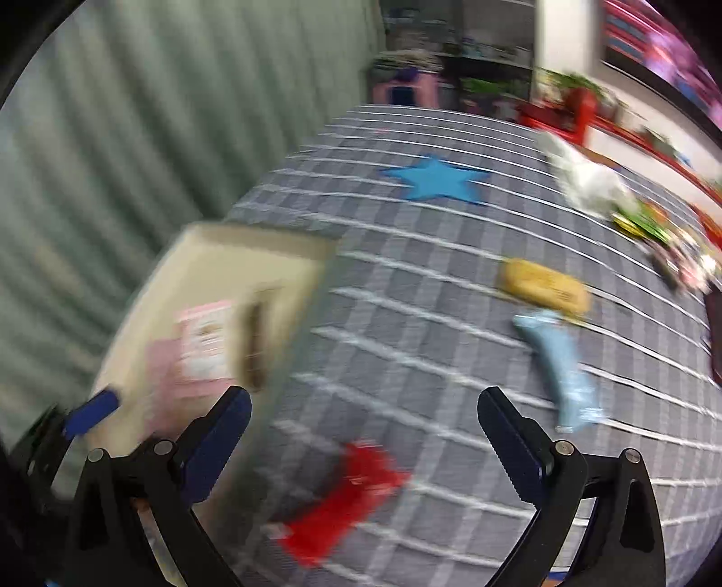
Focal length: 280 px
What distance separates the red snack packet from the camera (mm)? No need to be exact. Approx. 129 mm.
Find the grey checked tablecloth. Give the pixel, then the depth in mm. (406,316), 199 mm
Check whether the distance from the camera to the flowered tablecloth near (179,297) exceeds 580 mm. No flowered tablecloth in view, so I can't say.
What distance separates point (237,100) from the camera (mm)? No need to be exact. Approx. 500 mm.
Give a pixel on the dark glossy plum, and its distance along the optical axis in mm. No dark glossy plum in view, so I can't say.
